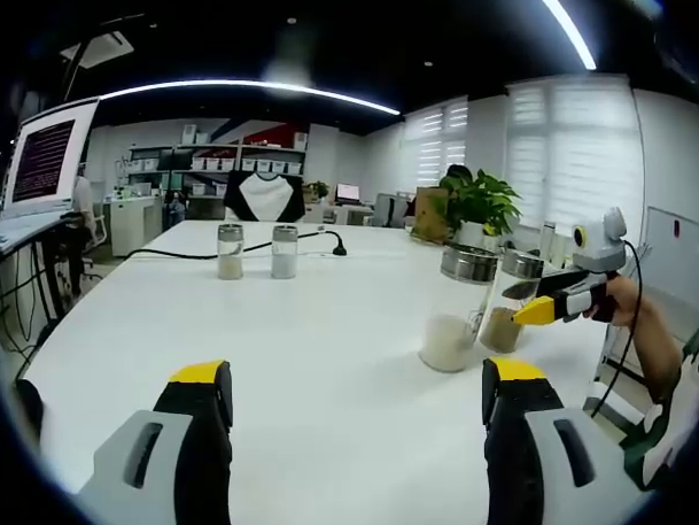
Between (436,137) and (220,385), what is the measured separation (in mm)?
3892

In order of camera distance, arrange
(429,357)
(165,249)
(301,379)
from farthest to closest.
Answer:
(165,249)
(429,357)
(301,379)

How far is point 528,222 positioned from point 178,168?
4554mm

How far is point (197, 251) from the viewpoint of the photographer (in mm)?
501

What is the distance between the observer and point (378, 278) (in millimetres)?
475

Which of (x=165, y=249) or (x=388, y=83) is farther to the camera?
(x=388, y=83)

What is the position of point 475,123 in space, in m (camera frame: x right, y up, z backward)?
(1.606, 1.780, -2.410)

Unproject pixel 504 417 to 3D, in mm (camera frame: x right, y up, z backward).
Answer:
(54, -56, -59)

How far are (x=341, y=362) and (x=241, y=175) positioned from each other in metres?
1.227

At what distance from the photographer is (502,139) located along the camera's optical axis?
82.99 inches

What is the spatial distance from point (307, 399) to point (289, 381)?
24mm

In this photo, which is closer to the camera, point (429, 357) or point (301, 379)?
point (301, 379)

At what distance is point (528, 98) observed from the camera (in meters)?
1.646

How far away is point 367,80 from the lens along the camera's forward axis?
9.875 ft

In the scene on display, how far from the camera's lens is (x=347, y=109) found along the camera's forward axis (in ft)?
14.231

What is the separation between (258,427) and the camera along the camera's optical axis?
13.0 centimetres

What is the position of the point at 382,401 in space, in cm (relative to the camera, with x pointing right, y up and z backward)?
(2.6, -11.3, -17.2)

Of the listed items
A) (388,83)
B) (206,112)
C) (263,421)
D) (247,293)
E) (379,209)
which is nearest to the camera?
(263,421)

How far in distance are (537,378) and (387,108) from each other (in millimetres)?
4311

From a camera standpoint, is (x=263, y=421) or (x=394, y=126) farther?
(x=394, y=126)

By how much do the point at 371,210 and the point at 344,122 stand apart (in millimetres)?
3012

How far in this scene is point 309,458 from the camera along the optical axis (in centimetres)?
11.3

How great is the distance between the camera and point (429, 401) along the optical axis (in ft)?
0.564
